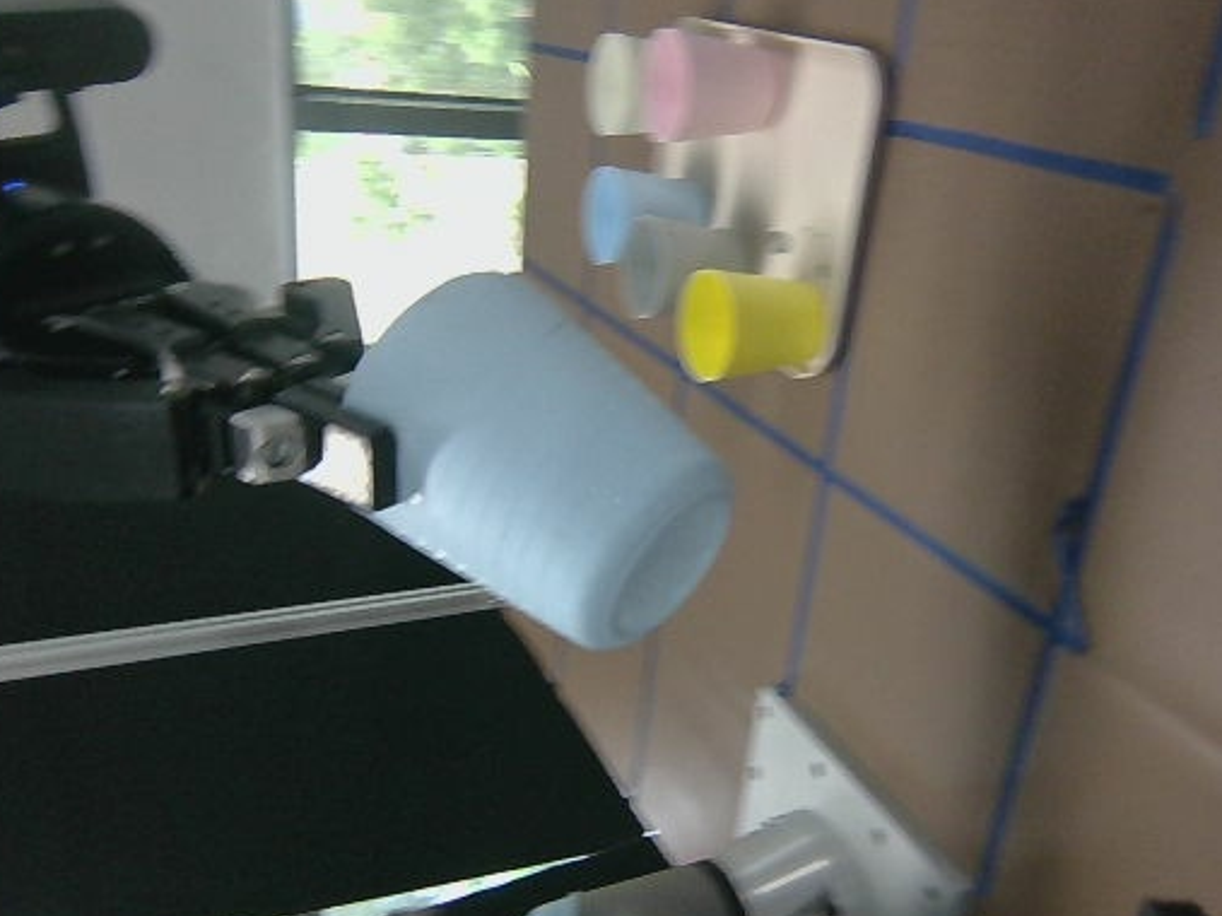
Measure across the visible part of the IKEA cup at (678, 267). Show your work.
Actual size ~ 10.0 cm
Edges: (620, 267), (745, 267)
Apparent size = 745 - 620 = 125 px
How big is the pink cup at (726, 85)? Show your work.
Actual size ~ 10.2 cm
Edges: (644, 85), (786, 85)
Apparent size = 786 - 644 = 142 px
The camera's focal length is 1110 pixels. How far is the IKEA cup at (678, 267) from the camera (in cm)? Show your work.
Distance = focal length * actual size / apparent size = 1110 * 10.0 / 125 = 88.8 cm
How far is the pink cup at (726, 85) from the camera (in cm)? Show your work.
Distance = focal length * actual size / apparent size = 1110 * 10.2 / 142 = 79.7 cm
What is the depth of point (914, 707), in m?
0.75
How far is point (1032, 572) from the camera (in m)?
0.63
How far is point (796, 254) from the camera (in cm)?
81.1
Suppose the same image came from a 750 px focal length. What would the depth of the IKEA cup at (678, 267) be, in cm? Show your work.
Distance = focal length * actual size / apparent size = 750 * 10.0 / 125 = 60.0 cm
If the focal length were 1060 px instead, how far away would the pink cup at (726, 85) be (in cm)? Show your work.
Distance = focal length * actual size / apparent size = 1060 * 10.2 / 142 = 76.1 cm
